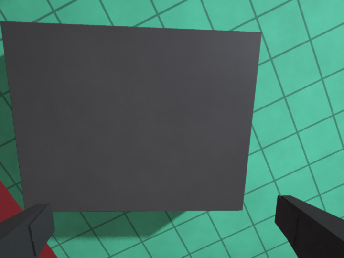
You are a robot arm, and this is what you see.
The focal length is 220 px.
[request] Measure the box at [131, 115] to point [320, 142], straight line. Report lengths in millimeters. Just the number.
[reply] 263
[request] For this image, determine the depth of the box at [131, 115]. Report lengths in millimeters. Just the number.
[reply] 213
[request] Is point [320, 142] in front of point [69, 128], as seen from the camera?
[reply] no
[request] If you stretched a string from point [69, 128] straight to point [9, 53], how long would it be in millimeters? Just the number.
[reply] 83
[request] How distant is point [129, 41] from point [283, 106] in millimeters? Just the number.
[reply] 212
